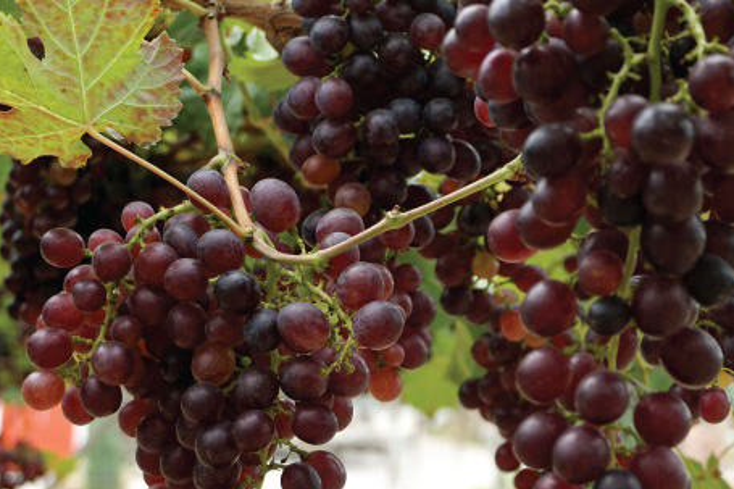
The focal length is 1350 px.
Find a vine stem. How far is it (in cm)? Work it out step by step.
Location: (221, 118)
Edges: (205, 15), (255, 247)
Span in pixels = sqrt((255 - 205)^2 + (247 - 15)^2) = 237 px
Actual span: about 9.5 cm
Distance from the camera = focal length * actual span / span in pixels = 1350 * 9.5 / 237 = 54.1 cm
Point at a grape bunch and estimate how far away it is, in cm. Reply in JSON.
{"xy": [226, 383], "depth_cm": 49.9}
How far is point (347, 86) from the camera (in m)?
0.54
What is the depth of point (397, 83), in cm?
55.6
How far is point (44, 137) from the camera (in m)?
0.53
